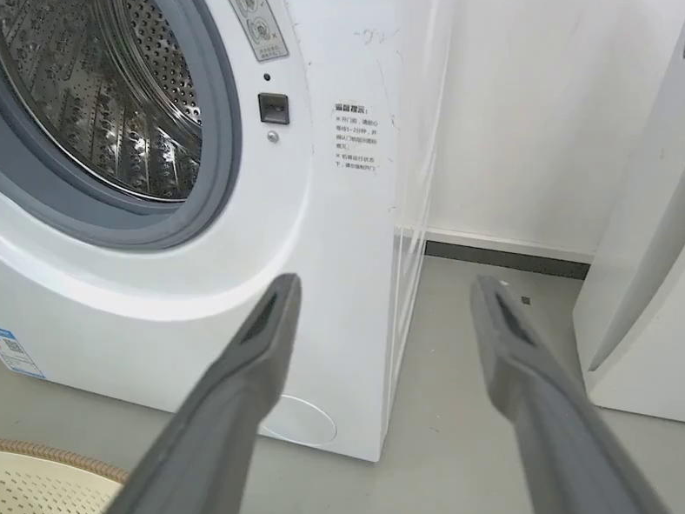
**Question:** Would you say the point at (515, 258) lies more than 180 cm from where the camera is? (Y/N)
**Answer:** N.

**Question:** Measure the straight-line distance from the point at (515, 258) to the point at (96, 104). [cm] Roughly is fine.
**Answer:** 79 cm.

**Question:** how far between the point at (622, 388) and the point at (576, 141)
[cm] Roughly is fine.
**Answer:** 42 cm.

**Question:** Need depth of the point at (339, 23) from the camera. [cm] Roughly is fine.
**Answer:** 26 cm.

